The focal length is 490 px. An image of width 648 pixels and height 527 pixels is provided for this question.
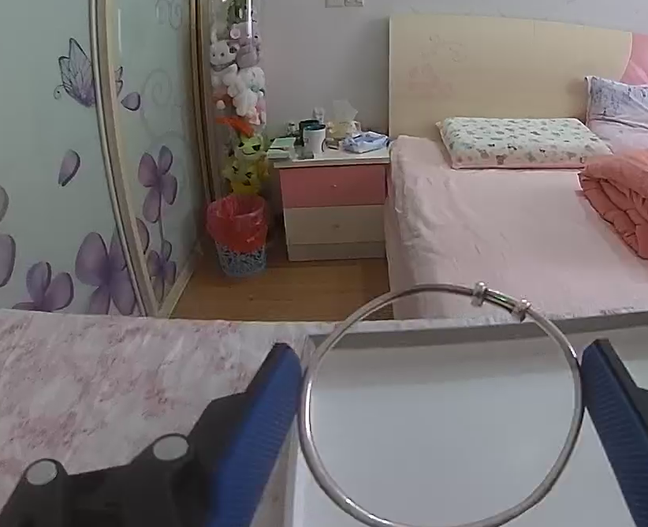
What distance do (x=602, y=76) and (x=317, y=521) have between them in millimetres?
2321

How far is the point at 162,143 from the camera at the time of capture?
5.884 feet

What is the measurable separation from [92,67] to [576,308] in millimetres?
1464

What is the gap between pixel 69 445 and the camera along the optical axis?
31.6 cm

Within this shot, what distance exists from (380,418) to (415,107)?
1.929 m

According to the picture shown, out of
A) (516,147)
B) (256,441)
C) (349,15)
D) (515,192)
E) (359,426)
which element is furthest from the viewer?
(349,15)

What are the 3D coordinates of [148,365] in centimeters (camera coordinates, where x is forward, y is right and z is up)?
(40.1, -15.7, -8.9)

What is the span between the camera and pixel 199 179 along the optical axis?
88.09 inches

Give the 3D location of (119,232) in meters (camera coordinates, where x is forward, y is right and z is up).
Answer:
(1.513, -0.689, 0.090)

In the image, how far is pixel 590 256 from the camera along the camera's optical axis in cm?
110.5

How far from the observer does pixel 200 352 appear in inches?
16.38

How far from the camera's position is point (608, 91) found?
1.812 meters

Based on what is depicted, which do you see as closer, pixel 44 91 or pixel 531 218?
pixel 44 91

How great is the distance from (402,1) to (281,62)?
0.615 metres

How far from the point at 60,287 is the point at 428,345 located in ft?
3.728

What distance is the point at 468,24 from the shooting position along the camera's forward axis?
187.7 cm

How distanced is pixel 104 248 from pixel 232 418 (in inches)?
58.65

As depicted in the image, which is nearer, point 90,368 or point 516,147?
point 90,368

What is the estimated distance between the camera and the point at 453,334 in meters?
0.363

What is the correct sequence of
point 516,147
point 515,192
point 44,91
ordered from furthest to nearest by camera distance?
point 516,147
point 515,192
point 44,91

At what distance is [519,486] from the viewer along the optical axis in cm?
25.8

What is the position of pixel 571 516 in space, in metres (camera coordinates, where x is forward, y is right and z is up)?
(0.230, 0.135, -0.154)

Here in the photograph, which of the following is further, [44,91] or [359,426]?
[44,91]
